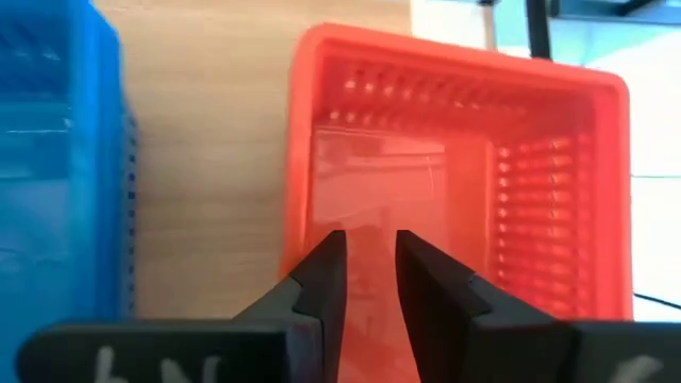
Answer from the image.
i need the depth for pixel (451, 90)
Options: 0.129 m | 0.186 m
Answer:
0.129 m
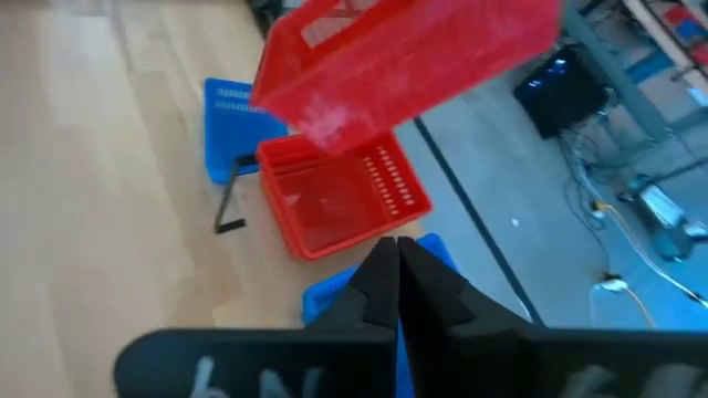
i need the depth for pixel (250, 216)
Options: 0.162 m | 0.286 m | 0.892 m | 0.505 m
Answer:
0.505 m
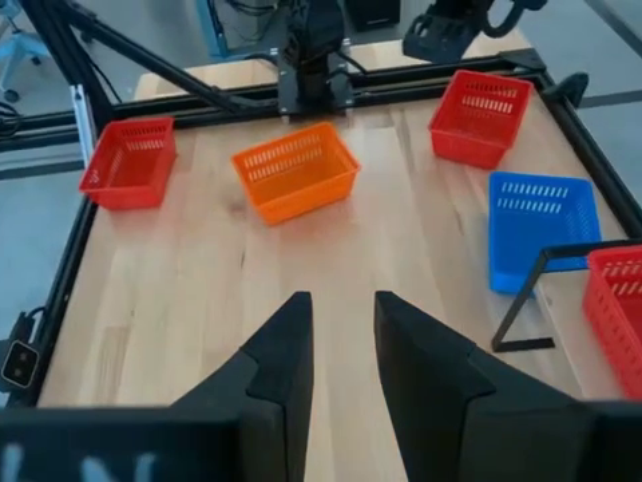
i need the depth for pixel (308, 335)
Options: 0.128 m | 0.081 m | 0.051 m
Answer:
0.081 m
